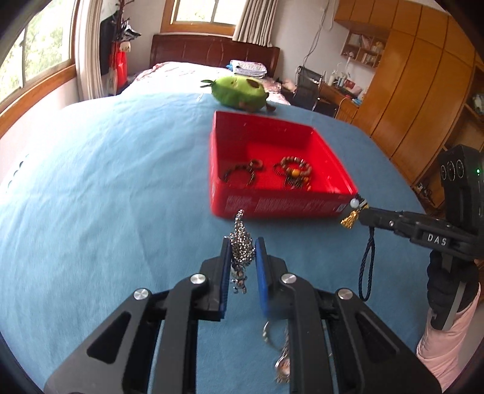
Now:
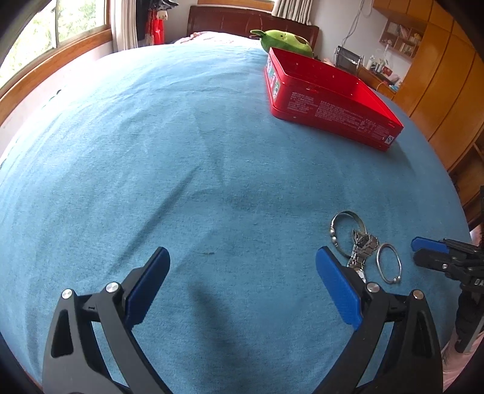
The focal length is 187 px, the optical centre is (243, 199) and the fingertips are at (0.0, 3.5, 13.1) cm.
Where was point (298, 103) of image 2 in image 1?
[236, 204]
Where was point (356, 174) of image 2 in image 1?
[297, 267]
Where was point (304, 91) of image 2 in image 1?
[241, 193]
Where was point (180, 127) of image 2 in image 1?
[128, 249]
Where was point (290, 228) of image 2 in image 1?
[228, 337]
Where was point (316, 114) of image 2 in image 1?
[256, 210]
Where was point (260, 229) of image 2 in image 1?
[203, 342]
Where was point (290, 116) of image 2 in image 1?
[229, 215]
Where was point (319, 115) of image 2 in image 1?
[259, 209]
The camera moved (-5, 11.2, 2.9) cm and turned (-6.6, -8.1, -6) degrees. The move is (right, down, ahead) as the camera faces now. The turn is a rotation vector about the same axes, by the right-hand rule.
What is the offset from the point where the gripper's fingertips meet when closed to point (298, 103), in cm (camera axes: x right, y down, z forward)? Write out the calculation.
Same point in image 1: (236, 204)
Lens distortion: too large to triangulate
Depth ≈ 22.6 cm
Right of the camera ≈ 7.7 cm
Down from the camera ≈ -13.3 cm
Offset = (right, down, depth) − fingertips = (7.7, -13.3, 22.6) − (0.0, 3.5, 13.1) = (7.7, -16.8, 9.5) cm
If I closed now, would that point be between the fingertips? no
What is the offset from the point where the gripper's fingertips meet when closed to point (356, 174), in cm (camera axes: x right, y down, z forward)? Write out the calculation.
Same point in image 1: (297, 267)
Lens distortion: too large to triangulate
Depth ≈ 21.6 cm
Right of the camera ≈ 15.3 cm
Down from the camera ≈ -3.4 cm
Offset = (right, down, depth) − fingertips = (15.3, -3.4, 21.6) − (0.0, 3.5, 13.1) = (15.3, -6.9, 8.5) cm
If I closed now, would that point be between the fingertips? no
